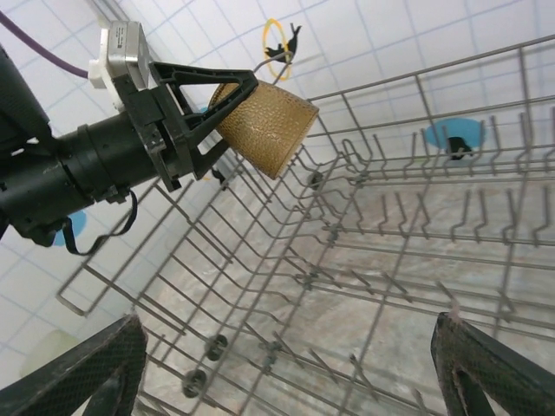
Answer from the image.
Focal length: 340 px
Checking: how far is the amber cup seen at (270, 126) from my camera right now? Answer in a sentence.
I'd estimate 26.6 cm.
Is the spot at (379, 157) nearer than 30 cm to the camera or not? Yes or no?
No.
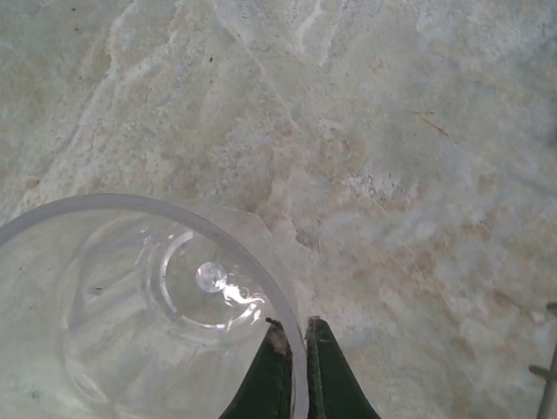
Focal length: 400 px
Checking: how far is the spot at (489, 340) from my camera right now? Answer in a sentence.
I'd estimate 20.8 cm.
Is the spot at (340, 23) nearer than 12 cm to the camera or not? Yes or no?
No.
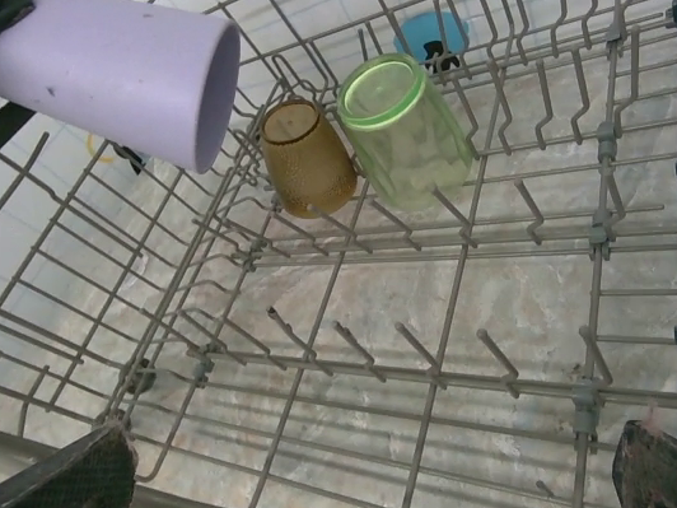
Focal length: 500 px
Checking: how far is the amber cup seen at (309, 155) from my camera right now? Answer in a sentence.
I'd estimate 39.1 cm.
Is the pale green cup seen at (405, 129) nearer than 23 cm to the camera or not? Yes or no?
No.
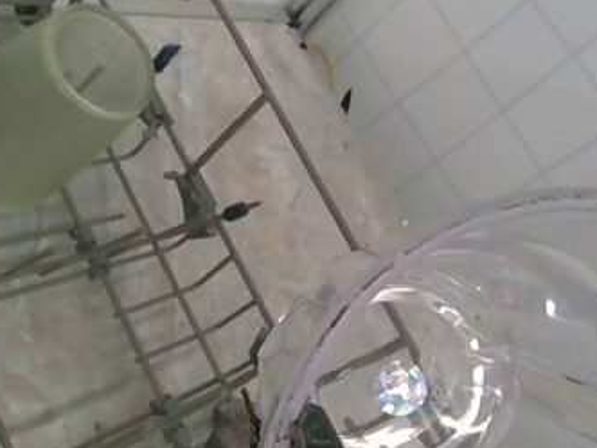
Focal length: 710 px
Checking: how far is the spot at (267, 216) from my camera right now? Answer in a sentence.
I'd estimate 57.3 cm.
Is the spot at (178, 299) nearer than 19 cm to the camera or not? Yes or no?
No.
